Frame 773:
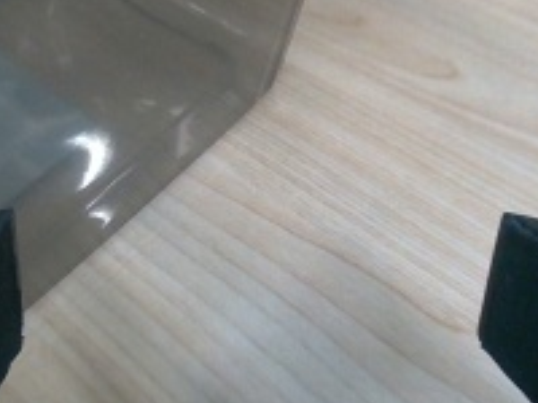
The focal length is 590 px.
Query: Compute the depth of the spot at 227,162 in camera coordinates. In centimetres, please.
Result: Approximately 19.2 centimetres
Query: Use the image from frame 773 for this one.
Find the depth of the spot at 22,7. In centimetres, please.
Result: Approximately 22.3 centimetres
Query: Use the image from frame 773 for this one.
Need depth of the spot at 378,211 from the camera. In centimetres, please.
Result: Approximately 18.8 centimetres
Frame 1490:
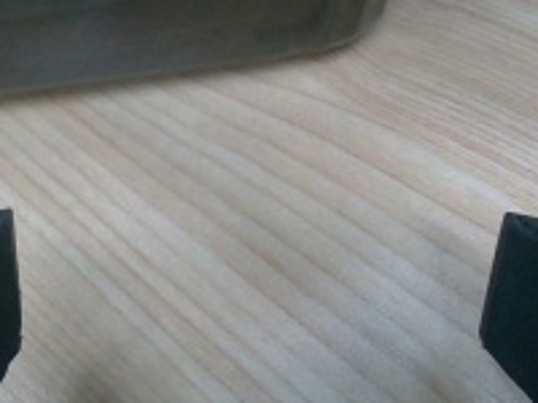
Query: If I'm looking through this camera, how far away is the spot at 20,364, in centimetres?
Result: Approximately 11.1 centimetres
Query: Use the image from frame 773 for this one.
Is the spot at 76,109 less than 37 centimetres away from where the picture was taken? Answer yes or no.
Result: Yes
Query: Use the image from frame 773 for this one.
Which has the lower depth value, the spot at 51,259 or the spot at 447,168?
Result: The spot at 51,259
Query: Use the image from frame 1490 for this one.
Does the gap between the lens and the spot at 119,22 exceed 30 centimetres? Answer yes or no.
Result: No
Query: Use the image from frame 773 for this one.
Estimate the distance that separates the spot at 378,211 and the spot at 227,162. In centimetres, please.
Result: Approximately 5.0 centimetres
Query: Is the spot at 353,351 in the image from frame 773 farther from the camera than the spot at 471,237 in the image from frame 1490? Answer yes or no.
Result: Yes
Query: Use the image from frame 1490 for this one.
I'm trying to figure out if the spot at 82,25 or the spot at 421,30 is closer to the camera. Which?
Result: The spot at 82,25
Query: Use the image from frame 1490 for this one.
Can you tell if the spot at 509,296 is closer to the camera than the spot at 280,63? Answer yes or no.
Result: Yes
